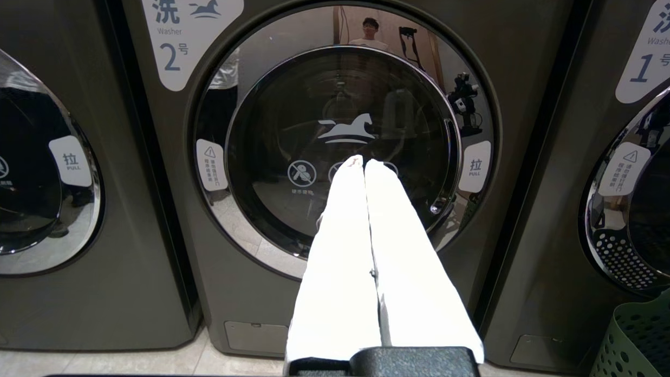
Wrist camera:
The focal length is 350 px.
How much larger is the depth of the surface at (34, 248) than that of the surface at (213, 51)? A rough figure will do. The gap is 21 cm.
Out of the surface at (226, 226) and the surface at (190, 21), which one is the farther away? The surface at (226, 226), it's more distant.
How far away does the surface at (560, 190) sit from the point where this was shot? A rough figure will do. Maybe 66 cm.
Compute the depth of the surface at (193, 162) in camera coordinates. A rough figure will do. About 65 cm.
